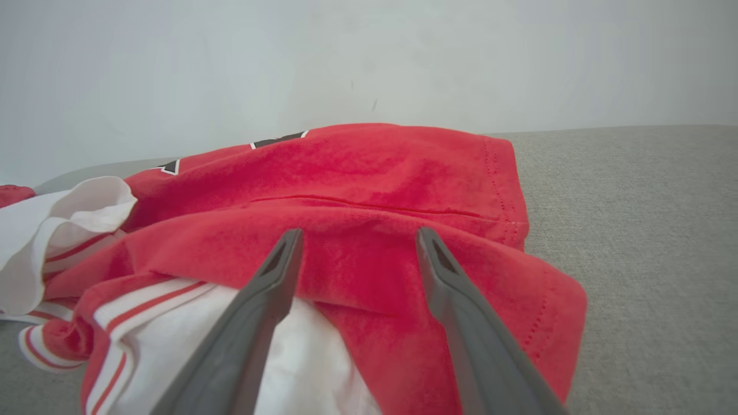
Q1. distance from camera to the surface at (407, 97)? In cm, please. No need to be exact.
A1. Roughly 46 cm.

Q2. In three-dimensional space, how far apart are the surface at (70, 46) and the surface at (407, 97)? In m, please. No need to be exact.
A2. Roughly 0.64 m.

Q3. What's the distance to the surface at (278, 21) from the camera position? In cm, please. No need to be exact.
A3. Roughly 42 cm.

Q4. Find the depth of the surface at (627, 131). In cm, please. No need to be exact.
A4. Roughly 28 cm.

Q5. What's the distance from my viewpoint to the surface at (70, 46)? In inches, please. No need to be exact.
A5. Roughly 19 in.

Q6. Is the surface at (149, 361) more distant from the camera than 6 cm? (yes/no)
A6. Yes.

